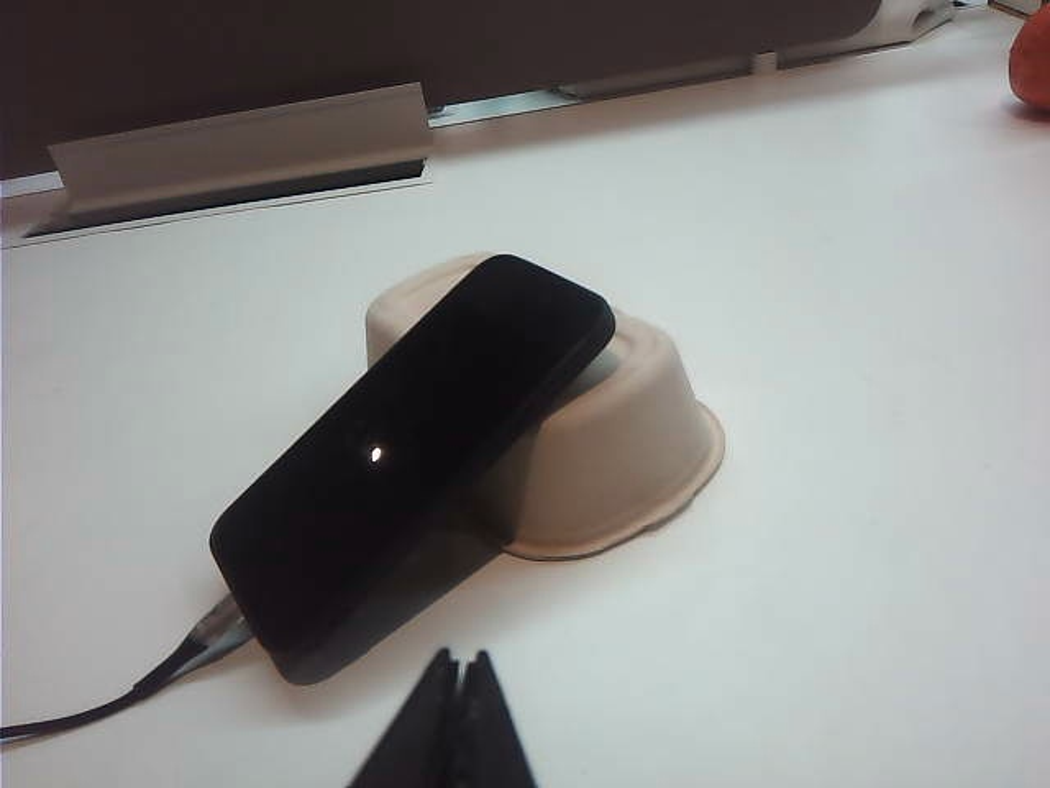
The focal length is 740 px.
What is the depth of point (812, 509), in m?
0.27
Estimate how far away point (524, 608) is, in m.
0.26
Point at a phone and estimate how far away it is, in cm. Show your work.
Pixel: (345, 540)
Endpoints: (256, 634), (599, 297)
Apparent span = √((599 − 256)² + (634 − 297)²) = 481 px
Physical span ≈ 16.2 cm
Depth = focal length × physical span / apparent span = 740 × 16.2 / 481 = 24.9 cm
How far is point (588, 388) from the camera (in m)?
0.27
